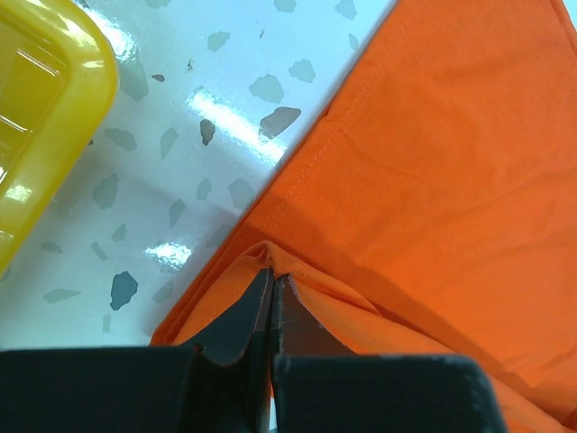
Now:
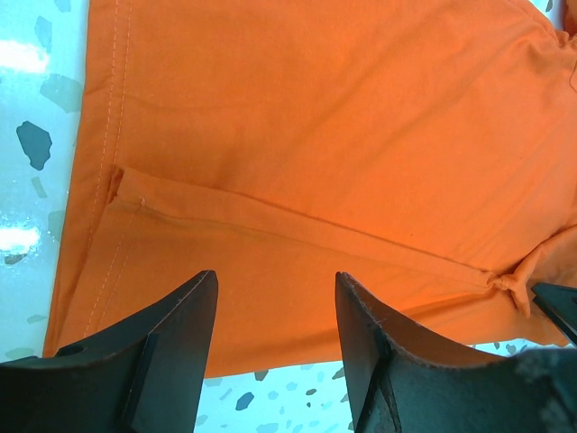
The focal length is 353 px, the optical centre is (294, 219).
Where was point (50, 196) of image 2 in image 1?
[111, 332]
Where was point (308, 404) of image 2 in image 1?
out of view
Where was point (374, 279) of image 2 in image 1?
out of view
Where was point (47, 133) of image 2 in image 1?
[137, 283]
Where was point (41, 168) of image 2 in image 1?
[116, 309]
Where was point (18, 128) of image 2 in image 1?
[116, 275]
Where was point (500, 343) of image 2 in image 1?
out of view
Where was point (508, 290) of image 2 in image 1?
out of view
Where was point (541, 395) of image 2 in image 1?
on the gripper
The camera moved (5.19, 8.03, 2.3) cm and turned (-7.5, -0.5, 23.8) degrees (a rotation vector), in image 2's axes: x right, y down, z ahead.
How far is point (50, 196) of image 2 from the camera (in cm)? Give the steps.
Same point in image 1: (111, 332)
Lens distortion: small
Without the rotation = (111, 332) rotated by (7.5, 0.5, -23.8) degrees = (172, 343)
Shift in y = 343 - 196 = 147 px
Pixels from centre = 343 - 219 = 124 px
Depth = (focal length * move down - pixels from centre * move ahead) / shift = (353 * 8.03 - 124 * 2.3) / 147 = (2834.59 - 285.2) / 147 = 2549.39 / 147 = 17.3 cm
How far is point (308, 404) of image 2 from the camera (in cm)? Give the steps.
Same point in image 1: out of view, so can't triangulate
Estimated depth: about 29.2 cm
